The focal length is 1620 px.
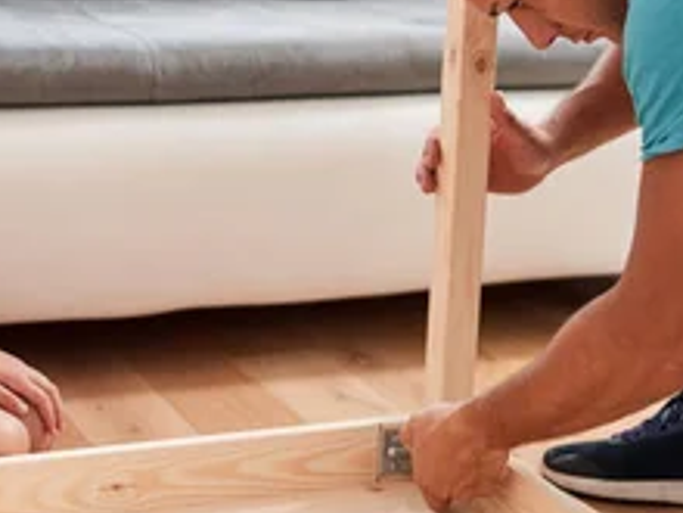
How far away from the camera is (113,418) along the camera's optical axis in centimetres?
196

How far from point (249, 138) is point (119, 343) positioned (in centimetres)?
36

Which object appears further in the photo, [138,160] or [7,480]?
[138,160]

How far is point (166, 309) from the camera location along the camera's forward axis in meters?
2.12

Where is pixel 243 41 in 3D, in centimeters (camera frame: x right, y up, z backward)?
(-13, 28, -213)

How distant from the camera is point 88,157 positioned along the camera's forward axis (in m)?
2.02

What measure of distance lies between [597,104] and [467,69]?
220 mm

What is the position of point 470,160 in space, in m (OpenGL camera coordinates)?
(0.12, 0.09, -1.51)

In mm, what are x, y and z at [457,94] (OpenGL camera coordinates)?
(105, 146, -1477)

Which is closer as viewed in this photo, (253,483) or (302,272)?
(253,483)

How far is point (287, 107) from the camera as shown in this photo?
85.3 inches

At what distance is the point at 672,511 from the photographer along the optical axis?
66.5 inches

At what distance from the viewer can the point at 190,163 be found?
2074mm

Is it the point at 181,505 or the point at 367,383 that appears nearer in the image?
the point at 181,505

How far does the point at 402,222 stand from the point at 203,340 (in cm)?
33

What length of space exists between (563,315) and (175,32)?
2.46 ft

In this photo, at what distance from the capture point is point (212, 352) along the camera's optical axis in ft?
7.31

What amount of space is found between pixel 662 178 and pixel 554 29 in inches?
8.0

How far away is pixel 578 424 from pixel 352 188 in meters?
0.95

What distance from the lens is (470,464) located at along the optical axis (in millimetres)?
1397

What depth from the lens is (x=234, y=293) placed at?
7.08 feet
